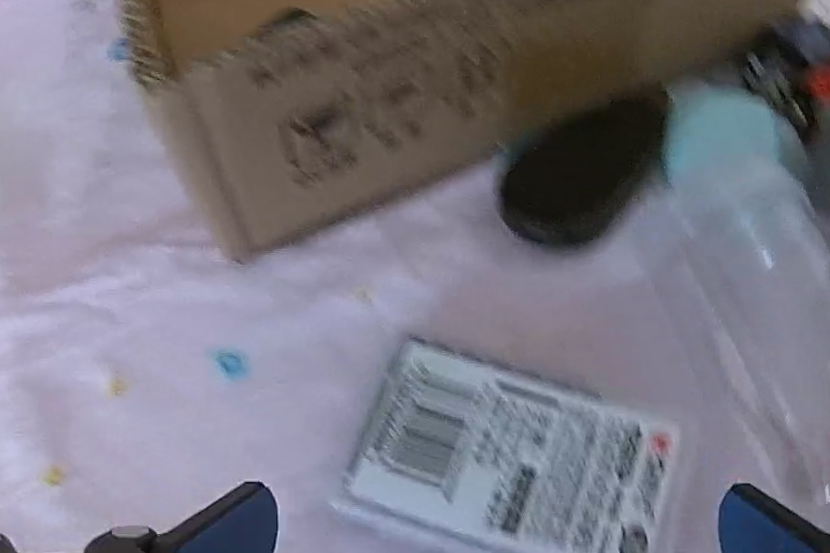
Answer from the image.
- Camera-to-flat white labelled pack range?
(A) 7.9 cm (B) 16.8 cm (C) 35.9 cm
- B
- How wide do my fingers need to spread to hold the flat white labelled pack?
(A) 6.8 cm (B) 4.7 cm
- B
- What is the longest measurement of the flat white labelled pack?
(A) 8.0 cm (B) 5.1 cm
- A
